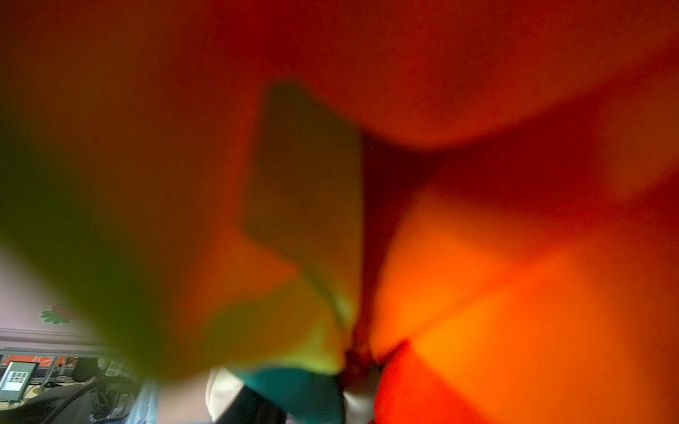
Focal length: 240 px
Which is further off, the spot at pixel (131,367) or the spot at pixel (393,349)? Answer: The spot at pixel (393,349).
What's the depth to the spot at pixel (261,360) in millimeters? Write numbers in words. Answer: Sixty-four millimetres.
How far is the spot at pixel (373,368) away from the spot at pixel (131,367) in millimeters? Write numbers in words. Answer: Sixty-four millimetres.
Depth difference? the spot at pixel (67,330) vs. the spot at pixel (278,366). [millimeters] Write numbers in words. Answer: Four hundred eighty-six millimetres.
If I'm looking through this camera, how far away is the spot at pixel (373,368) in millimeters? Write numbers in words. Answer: Seventy-six millimetres.
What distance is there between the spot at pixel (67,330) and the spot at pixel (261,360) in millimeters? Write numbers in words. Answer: Eight hundred eight millimetres.
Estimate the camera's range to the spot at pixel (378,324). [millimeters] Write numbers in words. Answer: Seventy-three millimetres.
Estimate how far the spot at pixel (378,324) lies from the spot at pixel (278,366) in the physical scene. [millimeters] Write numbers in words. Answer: Thirty-one millimetres.
